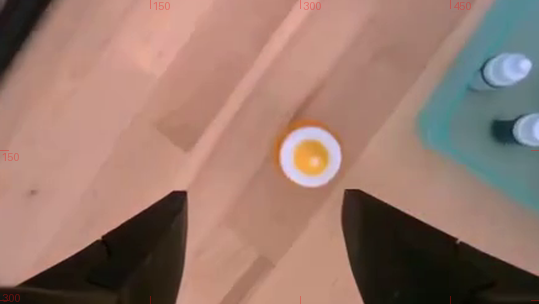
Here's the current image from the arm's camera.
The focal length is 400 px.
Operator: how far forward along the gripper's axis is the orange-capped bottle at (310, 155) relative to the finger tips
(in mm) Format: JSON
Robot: {"value_mm": 139}
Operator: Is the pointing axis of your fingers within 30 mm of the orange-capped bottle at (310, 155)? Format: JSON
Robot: {"value": false}
